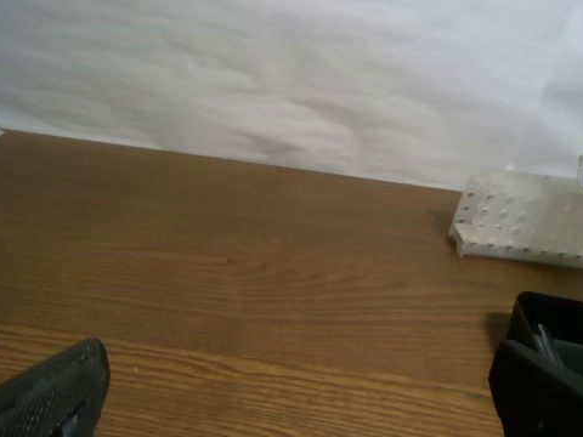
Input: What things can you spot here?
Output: A wood-grain table, a white backdrop, a pale perforated object, a black container with something thin in it, and two dark gripper fingers.
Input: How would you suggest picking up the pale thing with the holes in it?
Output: Grip it by one of its thin edges and lift it gently straight up.
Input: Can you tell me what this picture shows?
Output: A mostly empty brown wood-grain tabletop in front of a white backdrop, with a pale perforated object and a black container at the right and dark gripper fingers at the lower corners.
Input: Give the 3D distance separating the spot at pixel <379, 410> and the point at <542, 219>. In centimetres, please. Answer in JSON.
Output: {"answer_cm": 31.4}
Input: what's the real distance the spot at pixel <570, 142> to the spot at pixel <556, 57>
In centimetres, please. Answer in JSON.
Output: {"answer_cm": 13.0}
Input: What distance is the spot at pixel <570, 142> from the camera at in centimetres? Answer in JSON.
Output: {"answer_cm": 58.0}
